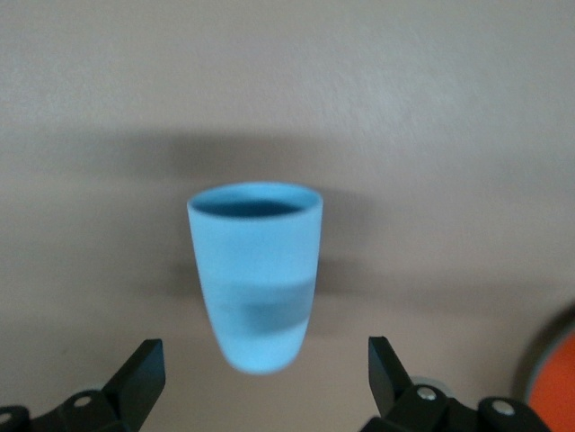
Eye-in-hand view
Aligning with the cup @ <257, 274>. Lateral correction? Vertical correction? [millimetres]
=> Left: 6 mm and up: 26 mm.
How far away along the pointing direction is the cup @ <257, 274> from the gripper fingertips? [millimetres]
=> 27 mm.
